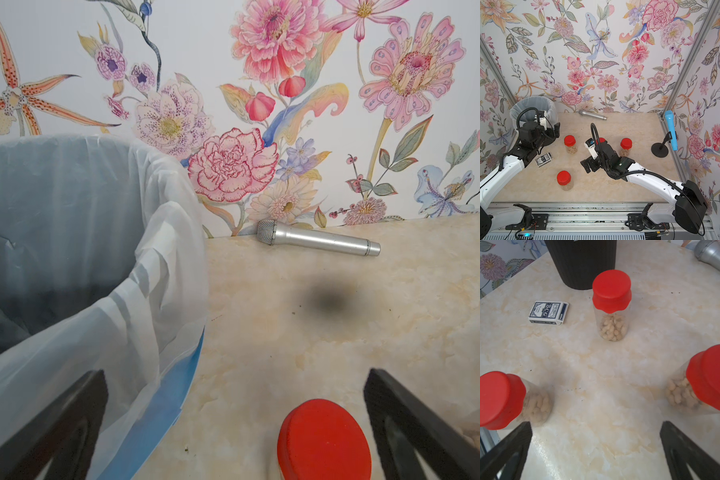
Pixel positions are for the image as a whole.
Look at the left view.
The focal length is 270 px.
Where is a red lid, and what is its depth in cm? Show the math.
Location: (323, 440)
Opposite edges: (278, 439), (366, 439)
Apparent span = 366 − 278 = 88 px
Actual span ≈ 6.8 cm
Depth = focal length × actual span / apparent span = 270 × 6.8 / 88 = 20.9 cm
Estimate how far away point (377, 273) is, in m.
0.492
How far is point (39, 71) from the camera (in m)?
0.345
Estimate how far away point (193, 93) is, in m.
0.386
